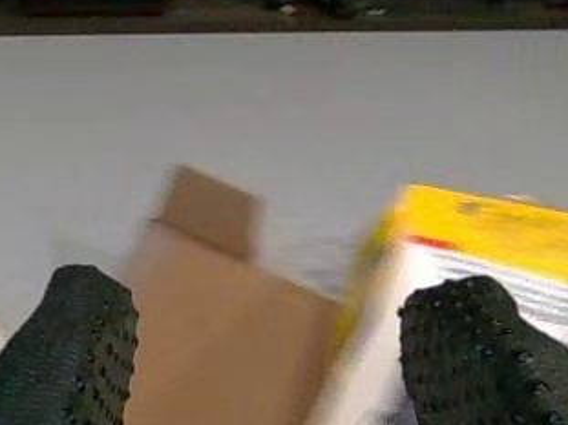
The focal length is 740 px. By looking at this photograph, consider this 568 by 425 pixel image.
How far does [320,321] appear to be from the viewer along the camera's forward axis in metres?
0.31

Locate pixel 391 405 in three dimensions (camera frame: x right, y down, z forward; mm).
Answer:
(34, 61, 234)

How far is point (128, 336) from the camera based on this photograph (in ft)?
0.33

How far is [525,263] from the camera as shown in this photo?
286 mm

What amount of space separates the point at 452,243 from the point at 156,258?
0.390ft

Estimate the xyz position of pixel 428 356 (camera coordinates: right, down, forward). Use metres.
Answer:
(0.019, 0.019, 0.100)

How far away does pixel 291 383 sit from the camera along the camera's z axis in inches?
11.12

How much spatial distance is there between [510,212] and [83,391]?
252mm

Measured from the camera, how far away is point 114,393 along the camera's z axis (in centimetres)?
8.8

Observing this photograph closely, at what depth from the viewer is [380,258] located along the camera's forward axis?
0.932ft

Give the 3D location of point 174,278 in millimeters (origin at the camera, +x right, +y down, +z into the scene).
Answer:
(-45, 27, 304)

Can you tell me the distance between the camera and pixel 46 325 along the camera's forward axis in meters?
0.08

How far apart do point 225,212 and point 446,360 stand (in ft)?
0.74

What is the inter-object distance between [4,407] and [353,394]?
0.530 feet

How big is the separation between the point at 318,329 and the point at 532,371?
22.9cm

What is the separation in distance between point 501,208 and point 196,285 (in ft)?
0.41

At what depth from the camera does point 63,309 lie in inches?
3.37

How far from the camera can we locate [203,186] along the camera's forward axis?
1.033ft
